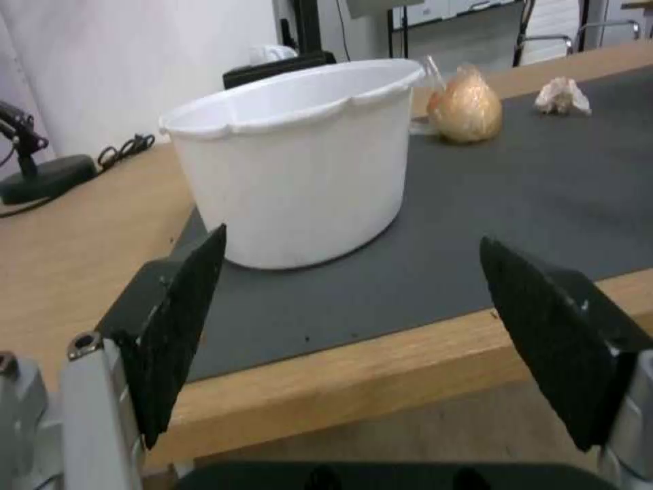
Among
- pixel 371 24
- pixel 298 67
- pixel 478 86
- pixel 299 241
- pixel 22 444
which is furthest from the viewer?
pixel 371 24

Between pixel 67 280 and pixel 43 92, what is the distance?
620mm

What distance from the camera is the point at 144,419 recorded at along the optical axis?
0.08 metres

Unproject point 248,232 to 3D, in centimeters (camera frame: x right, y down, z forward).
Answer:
(-5.6, -0.7, 24.0)

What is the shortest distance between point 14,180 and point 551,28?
9.597ft

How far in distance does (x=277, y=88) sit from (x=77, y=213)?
32.3cm

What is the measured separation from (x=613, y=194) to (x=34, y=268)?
553 mm

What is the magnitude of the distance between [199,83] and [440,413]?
0.99 meters

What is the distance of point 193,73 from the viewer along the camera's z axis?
0.73 m

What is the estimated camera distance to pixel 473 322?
7.47 inches

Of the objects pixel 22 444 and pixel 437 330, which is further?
pixel 437 330

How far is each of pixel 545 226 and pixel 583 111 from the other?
0.27m

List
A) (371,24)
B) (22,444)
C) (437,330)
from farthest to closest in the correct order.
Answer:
(371,24) → (437,330) → (22,444)

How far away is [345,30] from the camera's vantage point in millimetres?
2761

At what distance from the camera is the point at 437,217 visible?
283mm

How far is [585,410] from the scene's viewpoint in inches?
3.09

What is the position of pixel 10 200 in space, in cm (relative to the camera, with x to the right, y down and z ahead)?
(-53.2, -5.6, 55.0)

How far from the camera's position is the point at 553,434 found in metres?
0.95

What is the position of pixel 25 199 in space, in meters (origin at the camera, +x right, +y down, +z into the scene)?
(-0.503, -0.058, 0.546)

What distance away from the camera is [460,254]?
0.24m

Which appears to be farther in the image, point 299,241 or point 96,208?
point 96,208

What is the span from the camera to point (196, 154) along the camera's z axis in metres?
0.23

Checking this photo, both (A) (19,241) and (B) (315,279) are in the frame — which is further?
(A) (19,241)
